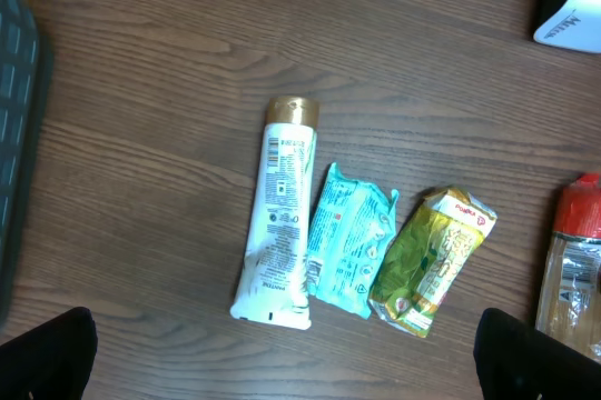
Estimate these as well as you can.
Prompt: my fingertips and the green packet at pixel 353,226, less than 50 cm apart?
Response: yes

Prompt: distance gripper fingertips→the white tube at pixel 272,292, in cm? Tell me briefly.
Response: The white tube at pixel 272,292 sits 24.1 cm from the gripper's fingertips.

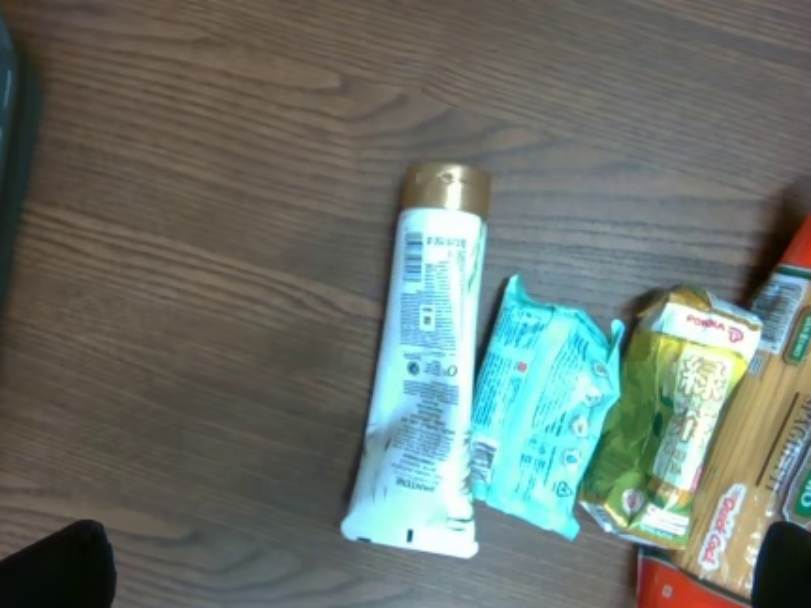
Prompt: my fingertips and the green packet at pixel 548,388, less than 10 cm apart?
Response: no

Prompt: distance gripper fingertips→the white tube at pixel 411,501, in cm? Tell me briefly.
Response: The white tube at pixel 411,501 sits 24.3 cm from the gripper's fingertips.

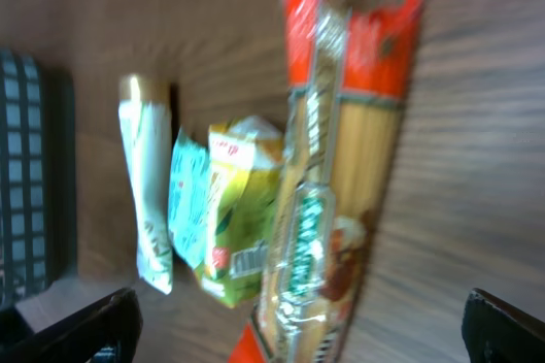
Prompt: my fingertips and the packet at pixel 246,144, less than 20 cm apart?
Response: yes

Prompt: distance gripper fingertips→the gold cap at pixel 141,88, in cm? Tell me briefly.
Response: The gold cap at pixel 141,88 sits 29.7 cm from the gripper's fingertips.

